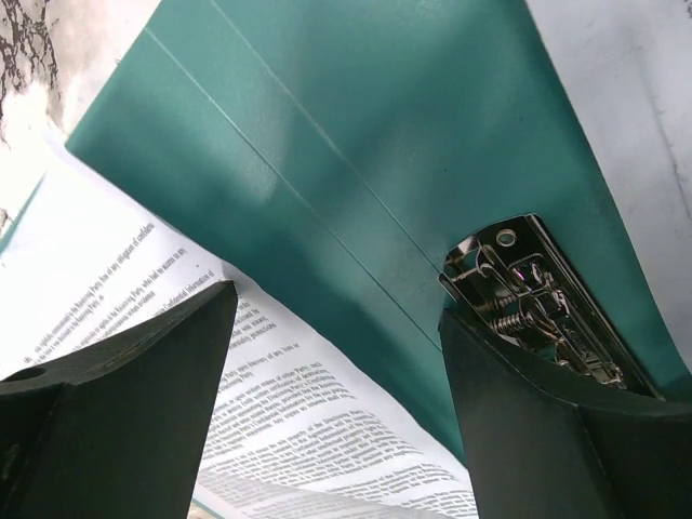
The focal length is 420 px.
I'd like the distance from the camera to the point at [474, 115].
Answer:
111mm
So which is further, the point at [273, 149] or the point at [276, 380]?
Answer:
the point at [276, 380]
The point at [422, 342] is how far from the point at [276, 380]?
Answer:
73mm
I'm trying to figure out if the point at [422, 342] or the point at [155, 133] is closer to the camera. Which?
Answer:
the point at [155, 133]
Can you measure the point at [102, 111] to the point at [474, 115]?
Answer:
117mm
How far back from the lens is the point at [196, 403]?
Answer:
122mm
